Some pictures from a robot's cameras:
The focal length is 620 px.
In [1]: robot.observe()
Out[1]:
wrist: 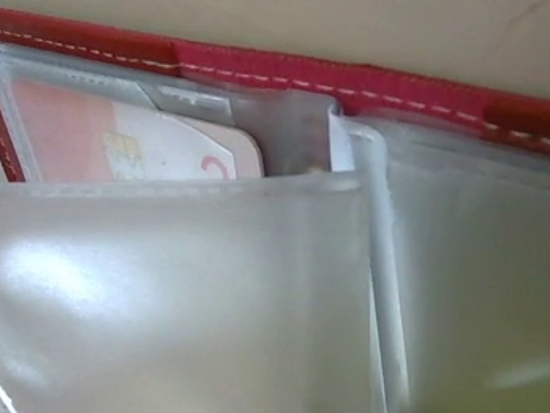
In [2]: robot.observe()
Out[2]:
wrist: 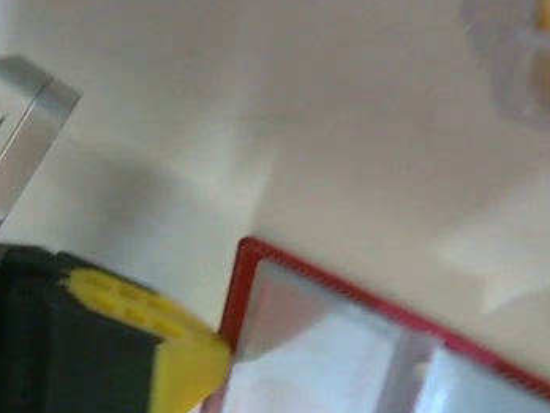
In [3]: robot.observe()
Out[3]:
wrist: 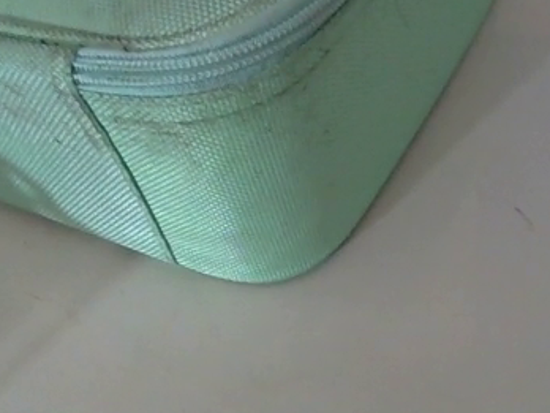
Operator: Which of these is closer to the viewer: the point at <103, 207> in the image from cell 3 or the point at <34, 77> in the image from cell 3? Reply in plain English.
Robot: The point at <34, 77> in the image from cell 3, by the look of it.
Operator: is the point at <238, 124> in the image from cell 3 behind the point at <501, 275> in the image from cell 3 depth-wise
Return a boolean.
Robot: false
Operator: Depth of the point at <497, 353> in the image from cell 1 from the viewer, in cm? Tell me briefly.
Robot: Maybe 6.8 cm.
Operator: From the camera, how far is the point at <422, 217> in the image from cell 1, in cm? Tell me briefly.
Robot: Close to 6.6 cm.
